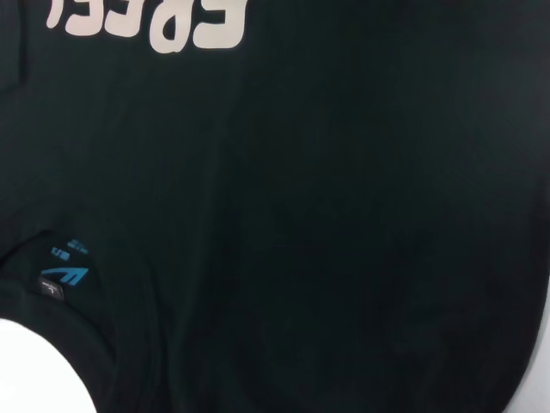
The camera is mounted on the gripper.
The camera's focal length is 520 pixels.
Depth reading at the spot at pixel (530, 212)? Its depth is about 7.7 inches.
Tell me the distance from the camera to the spot at pixel (479, 294). Looks like 7.9 inches.
is the spot at pixel (440, 366) more distant from the lens than the spot at pixel (35, 123) no
In the actual world, the spot at pixel (102, 112) is how far from the spot at pixel (418, 35)? About 7.7 inches, straight-line.
What's the depth to the spot at pixel (418, 35)? Depth: 8.9 inches.
